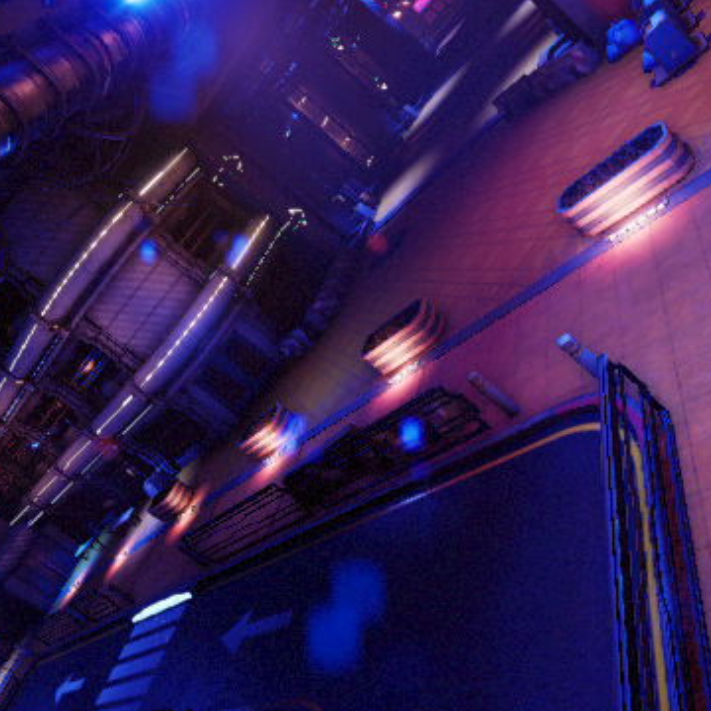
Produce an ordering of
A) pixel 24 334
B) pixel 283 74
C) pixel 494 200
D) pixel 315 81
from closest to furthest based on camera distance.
1. pixel 494 200
2. pixel 24 334
3. pixel 283 74
4. pixel 315 81

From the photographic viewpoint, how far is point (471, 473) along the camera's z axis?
11.7 meters

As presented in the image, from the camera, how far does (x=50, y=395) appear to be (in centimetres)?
2848

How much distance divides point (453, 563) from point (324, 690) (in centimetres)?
310

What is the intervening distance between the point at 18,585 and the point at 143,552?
12.8 meters

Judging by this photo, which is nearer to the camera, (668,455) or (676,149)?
(668,455)

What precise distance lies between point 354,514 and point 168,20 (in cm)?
1542

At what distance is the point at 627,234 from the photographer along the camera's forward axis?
12.4 meters

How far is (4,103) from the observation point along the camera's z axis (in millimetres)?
12436

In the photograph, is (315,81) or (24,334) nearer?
(24,334)

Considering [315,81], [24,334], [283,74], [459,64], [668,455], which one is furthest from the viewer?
[459,64]

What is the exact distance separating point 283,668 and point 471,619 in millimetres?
4655

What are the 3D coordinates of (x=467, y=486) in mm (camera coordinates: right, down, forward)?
(1820, 2252, 11480)

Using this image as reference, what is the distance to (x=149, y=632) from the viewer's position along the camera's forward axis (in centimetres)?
1904

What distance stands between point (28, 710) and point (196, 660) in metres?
14.3

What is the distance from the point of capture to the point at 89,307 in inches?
919

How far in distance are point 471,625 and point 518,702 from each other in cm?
142

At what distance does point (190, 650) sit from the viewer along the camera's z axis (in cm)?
1588

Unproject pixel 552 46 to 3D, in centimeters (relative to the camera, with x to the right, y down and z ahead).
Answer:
(685, -1117, 2366)

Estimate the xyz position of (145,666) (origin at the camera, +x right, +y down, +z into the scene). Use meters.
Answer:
(-6.05, 8.79, 17.54)

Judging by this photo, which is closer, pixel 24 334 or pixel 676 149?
pixel 676 149

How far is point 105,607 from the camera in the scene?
24.1m

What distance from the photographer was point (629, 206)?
12600 millimetres
